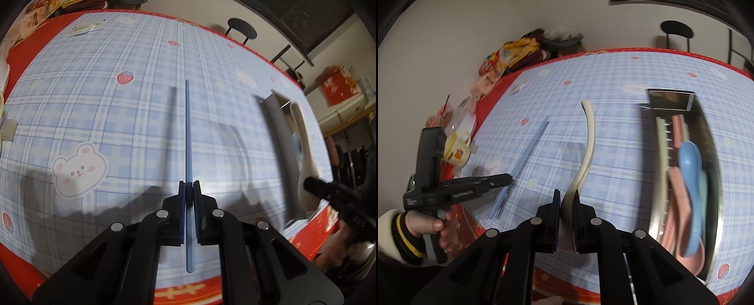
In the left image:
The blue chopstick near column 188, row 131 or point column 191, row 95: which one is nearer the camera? the blue chopstick near column 188, row 131
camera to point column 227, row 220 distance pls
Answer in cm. 7.1 centimetres
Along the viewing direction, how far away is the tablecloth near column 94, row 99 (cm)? 14.7 centimetres
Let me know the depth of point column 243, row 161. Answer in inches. 8.0 inches
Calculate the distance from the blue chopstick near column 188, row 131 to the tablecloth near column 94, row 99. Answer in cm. 12.8 centimetres
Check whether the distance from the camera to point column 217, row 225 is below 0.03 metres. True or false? false
